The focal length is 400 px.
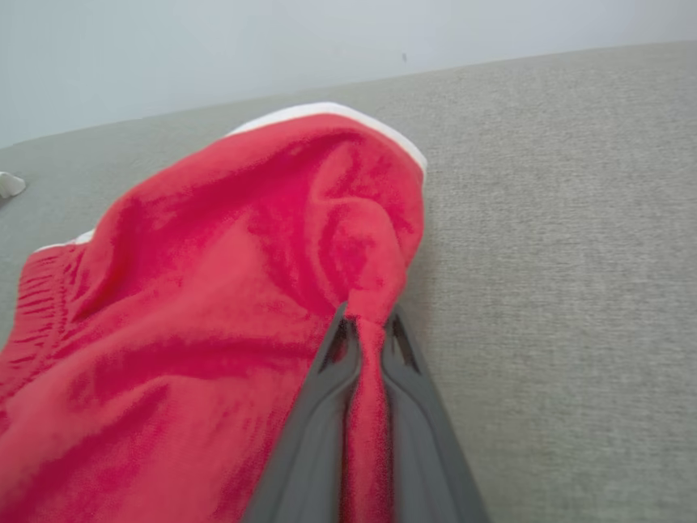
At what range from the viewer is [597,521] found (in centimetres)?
9.9

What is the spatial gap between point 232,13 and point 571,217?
544 millimetres

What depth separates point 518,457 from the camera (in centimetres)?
11.2

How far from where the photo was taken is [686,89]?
0.199m

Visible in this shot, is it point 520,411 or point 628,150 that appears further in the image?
point 628,150

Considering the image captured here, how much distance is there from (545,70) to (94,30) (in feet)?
2.087

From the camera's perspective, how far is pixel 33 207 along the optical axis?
0.976 ft

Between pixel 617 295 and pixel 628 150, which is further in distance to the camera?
pixel 628 150

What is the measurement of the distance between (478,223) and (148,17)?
0.602m

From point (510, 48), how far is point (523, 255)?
0.465 m

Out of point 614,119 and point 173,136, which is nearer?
point 614,119

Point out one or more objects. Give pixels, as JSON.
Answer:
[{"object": "red shorts", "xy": [182, 327]}]

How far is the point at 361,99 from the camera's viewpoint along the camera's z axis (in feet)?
0.923

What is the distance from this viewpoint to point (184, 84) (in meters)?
0.630

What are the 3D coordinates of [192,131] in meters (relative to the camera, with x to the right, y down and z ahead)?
(-0.122, -0.101, 0.313)

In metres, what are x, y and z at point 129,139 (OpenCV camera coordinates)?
(-0.184, -0.102, 0.340)

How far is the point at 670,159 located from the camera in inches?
6.52

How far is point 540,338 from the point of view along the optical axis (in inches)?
5.15
